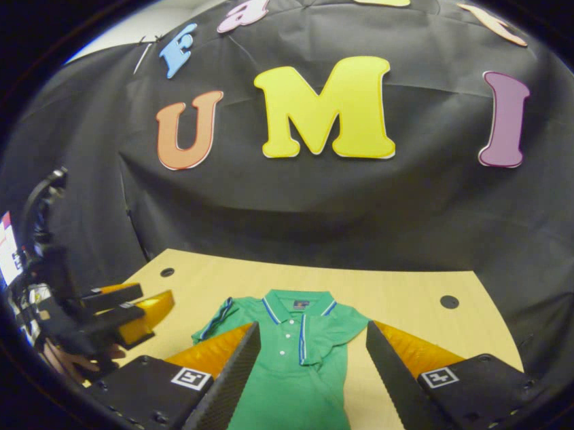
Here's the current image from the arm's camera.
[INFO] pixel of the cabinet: no cabinet in this image
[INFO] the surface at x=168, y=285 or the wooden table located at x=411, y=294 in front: the wooden table located at x=411, y=294
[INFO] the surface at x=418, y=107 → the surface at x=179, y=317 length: 805 millimetres
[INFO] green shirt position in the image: x=291, y=382
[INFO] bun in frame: N
